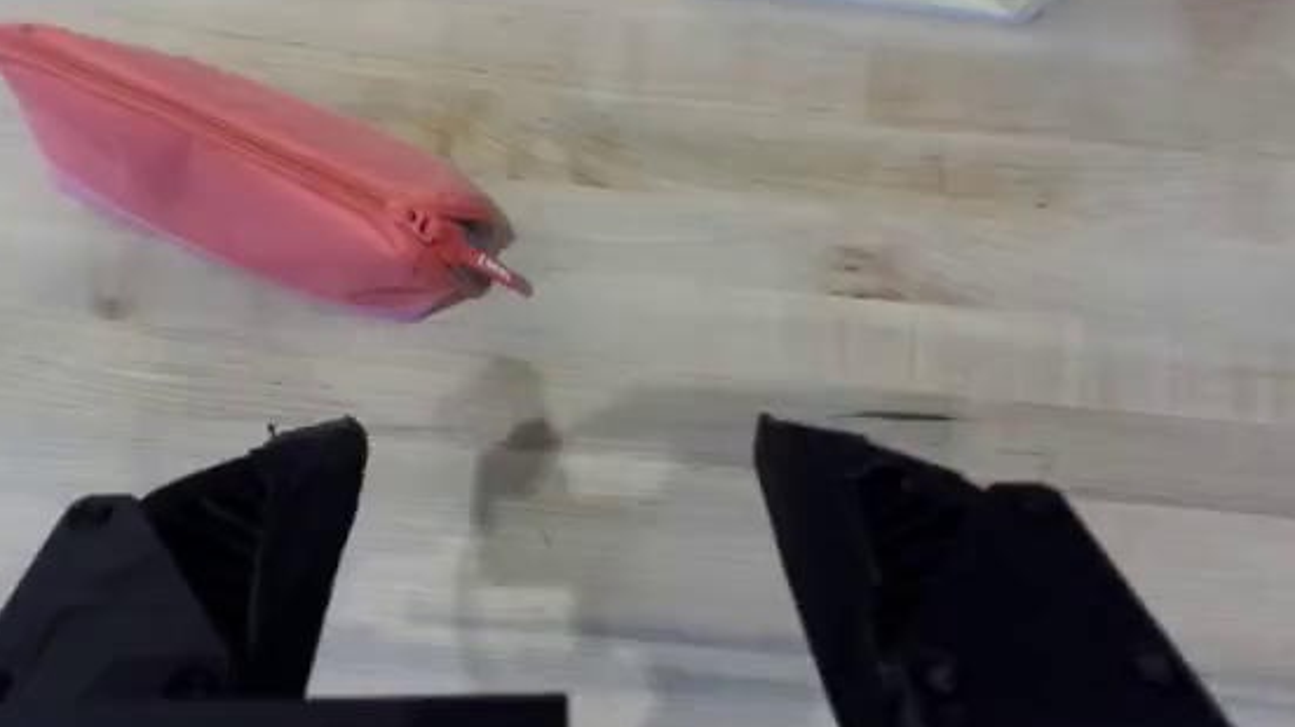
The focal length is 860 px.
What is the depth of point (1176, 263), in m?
0.44
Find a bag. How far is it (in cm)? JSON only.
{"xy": [228, 177], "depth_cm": 35.6}
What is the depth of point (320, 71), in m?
0.45
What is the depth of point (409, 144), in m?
0.44
